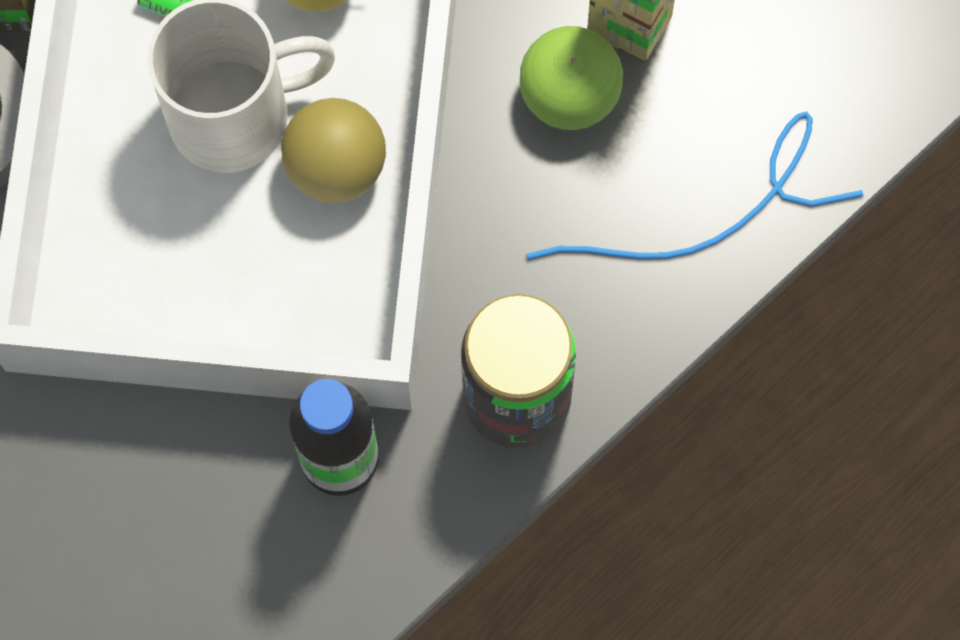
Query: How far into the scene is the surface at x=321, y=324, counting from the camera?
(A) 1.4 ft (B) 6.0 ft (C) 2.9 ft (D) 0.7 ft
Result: B
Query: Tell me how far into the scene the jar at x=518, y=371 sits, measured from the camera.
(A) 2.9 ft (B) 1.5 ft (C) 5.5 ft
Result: C
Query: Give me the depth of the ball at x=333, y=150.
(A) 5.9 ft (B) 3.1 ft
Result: A
